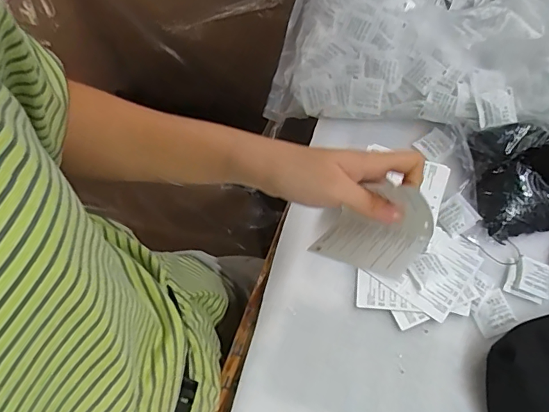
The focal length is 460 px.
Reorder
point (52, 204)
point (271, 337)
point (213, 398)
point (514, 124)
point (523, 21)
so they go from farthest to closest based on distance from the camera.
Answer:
point (523, 21) > point (514, 124) > point (271, 337) > point (213, 398) > point (52, 204)

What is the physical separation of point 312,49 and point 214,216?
0.329 metres

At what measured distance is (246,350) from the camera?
0.433 meters

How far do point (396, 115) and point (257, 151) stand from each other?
270mm

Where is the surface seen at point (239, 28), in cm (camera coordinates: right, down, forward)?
(-6.9, -38.4, 102.2)

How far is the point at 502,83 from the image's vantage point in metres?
0.505

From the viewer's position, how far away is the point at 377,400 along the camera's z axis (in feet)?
1.304

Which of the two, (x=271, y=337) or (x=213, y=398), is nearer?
(x=213, y=398)

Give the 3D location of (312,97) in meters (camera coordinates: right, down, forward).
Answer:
(0.049, -0.133, 0.561)

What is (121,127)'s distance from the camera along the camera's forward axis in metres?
0.389

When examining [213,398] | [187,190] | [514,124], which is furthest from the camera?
[187,190]

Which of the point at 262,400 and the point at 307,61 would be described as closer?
the point at 262,400

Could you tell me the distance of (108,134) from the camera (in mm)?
395

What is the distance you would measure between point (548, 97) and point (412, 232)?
0.312m

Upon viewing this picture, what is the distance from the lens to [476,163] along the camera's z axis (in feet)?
1.639

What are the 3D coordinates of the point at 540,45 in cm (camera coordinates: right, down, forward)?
(32.5, -19.6, 52.7)

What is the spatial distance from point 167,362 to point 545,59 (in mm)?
520

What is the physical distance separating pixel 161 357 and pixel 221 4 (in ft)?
2.804

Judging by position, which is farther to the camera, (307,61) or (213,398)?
(307,61)

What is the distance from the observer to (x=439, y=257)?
46.1 centimetres

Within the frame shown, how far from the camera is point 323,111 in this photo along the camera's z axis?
55.8 centimetres

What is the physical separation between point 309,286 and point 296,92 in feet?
0.833

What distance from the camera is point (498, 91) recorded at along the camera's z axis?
50.2 centimetres
